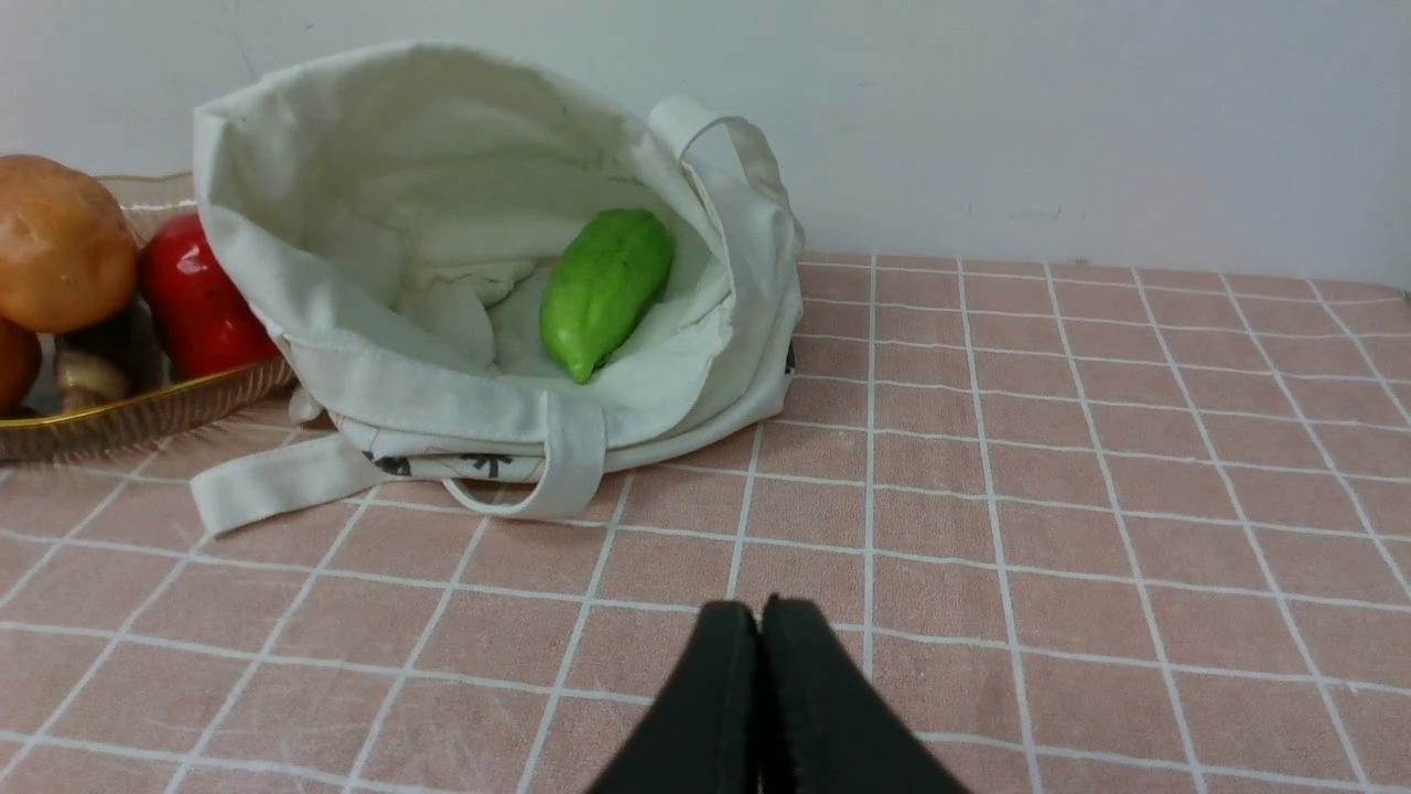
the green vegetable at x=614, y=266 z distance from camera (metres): 0.414
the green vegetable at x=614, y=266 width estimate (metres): 0.041
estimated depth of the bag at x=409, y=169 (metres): 0.397
